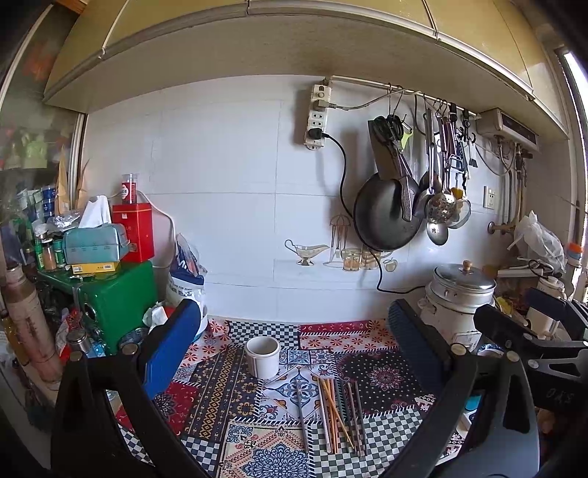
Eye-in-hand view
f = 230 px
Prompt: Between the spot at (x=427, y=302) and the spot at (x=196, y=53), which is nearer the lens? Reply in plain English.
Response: The spot at (x=196, y=53) sits closer.

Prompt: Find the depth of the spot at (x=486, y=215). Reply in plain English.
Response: Estimated at 26.0 in.

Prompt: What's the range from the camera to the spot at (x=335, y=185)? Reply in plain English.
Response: Somewhere near 25.4 in.

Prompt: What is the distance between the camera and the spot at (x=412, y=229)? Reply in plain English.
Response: 23.8 in from the camera.

